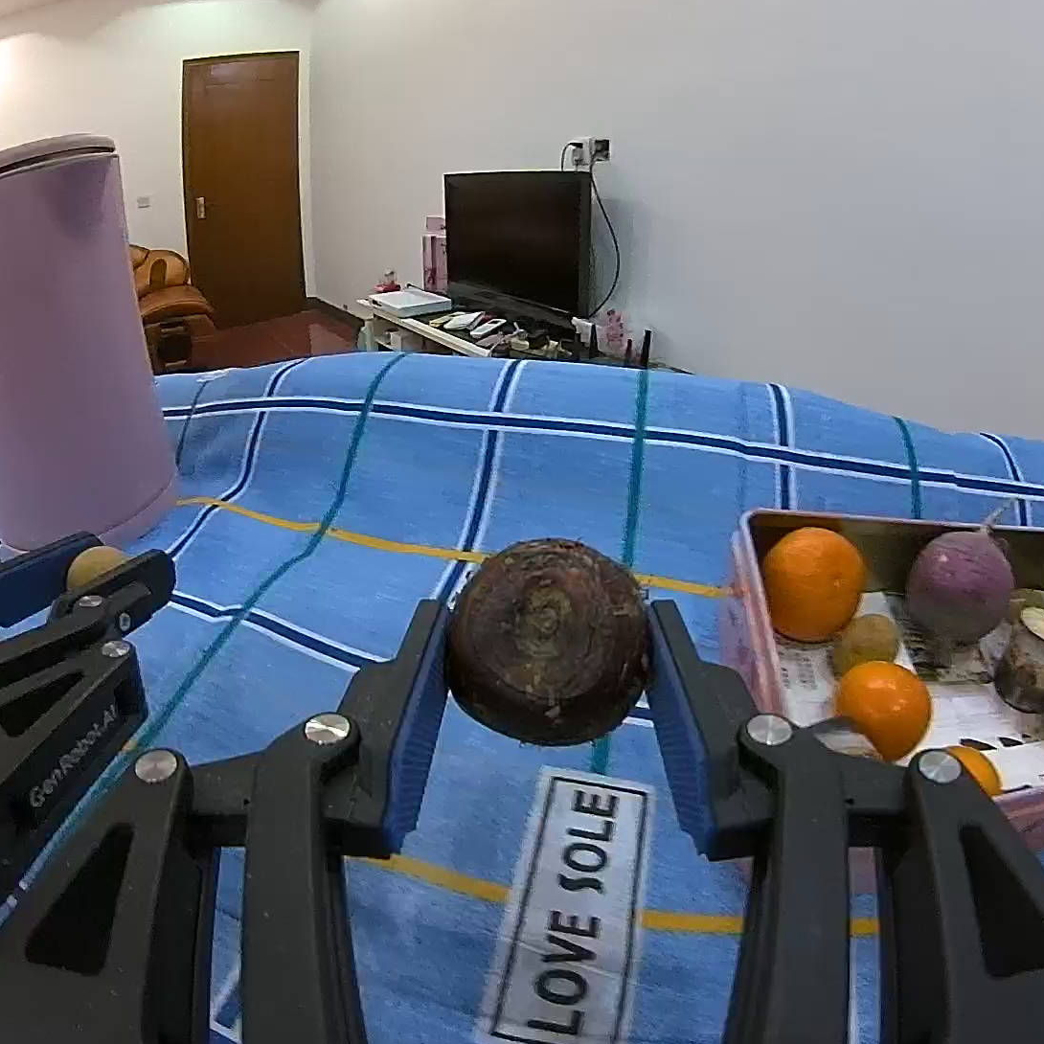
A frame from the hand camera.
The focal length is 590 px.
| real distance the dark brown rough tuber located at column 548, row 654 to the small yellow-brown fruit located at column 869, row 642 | 6.3 inches |
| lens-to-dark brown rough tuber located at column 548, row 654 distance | 4.0 inches |
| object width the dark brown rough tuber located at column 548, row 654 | 1.5 inches |
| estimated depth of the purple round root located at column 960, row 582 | 7.7 inches |
